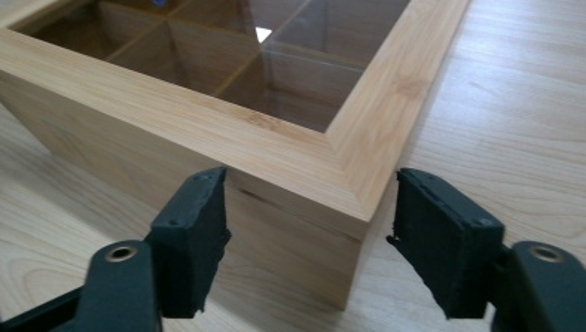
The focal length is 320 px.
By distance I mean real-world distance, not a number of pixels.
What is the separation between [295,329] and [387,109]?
0.110m

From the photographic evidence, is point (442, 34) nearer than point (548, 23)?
Yes

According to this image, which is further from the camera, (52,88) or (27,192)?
(27,192)

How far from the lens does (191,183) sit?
0.260 feet

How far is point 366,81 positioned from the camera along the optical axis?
0.332ft

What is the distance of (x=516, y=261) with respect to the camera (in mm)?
62

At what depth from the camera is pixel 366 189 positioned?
0.078 m

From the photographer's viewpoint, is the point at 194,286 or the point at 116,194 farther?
the point at 116,194

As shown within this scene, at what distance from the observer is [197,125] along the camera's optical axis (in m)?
0.094

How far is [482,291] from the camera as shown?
0.071 meters

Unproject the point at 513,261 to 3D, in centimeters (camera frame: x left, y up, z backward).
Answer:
(-4.3, -1.9, -6.3)

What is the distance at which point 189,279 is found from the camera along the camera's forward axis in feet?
0.217

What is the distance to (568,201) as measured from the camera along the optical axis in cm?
17.8

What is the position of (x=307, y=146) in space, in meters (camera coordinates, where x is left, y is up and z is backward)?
(-0.004, 0.005, -0.087)

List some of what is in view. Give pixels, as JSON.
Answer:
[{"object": "glass", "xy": [283, 45]}]

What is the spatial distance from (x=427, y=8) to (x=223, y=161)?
0.111 meters

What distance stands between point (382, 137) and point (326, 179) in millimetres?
21

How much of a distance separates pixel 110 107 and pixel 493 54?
279 millimetres
